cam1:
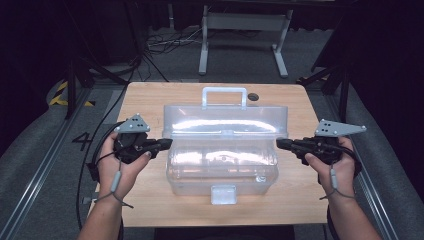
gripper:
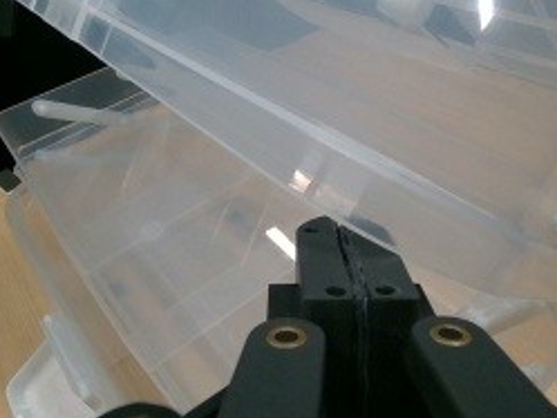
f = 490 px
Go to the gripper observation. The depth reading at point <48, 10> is 203 mm.
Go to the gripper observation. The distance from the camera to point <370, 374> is 76 mm.
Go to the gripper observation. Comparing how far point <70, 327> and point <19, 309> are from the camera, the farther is point <19, 309>.
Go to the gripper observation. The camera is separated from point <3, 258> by 452 mm.
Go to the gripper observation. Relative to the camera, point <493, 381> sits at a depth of 57 mm.
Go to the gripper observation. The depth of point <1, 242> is 469 mm.
